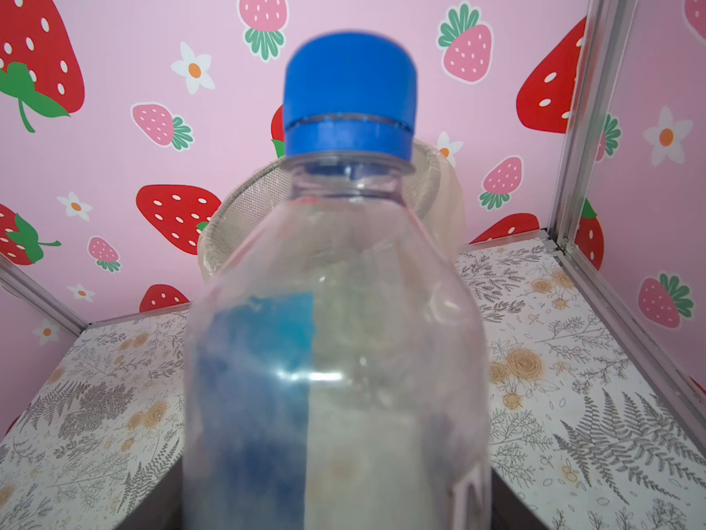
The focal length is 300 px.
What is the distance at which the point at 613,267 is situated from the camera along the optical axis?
512mm

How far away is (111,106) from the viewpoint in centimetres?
45.4

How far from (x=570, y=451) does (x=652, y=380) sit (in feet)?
0.462

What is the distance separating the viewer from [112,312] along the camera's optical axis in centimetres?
76.3

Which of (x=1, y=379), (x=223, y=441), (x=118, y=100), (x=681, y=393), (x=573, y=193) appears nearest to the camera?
(x=223, y=441)

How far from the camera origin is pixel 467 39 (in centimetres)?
42.1

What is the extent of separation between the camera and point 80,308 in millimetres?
750

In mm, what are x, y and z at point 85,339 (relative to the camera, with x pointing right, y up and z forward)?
(-695, -181, 718)

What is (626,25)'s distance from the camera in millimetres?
390

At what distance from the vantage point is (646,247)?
43.7cm

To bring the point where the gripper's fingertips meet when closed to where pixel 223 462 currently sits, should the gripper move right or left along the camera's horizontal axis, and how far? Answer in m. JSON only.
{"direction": "left", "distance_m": 0.017}

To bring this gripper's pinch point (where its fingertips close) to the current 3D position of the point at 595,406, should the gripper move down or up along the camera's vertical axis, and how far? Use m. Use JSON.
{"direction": "down", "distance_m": 0.109}

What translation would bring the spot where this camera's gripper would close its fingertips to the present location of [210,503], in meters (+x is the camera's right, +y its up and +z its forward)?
(-0.020, 0.007, -0.041)

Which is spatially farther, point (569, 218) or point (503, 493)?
point (569, 218)

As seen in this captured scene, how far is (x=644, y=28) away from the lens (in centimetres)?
37.2

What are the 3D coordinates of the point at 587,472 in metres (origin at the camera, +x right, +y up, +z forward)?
(0.249, -0.207, 0.341)

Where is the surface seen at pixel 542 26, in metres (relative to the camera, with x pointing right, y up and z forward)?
(0.254, 0.299, 0.415)

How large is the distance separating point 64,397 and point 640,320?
3.526 ft

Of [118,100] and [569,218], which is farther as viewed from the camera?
[569,218]

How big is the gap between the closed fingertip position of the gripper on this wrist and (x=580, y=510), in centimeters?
37.4

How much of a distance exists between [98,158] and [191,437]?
66.2 centimetres

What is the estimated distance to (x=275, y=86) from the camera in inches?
17.56

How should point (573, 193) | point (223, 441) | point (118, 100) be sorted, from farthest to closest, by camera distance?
point (573, 193) → point (118, 100) → point (223, 441)

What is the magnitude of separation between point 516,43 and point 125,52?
0.564 m

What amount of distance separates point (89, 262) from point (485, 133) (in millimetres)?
879

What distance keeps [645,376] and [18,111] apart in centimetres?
99.3
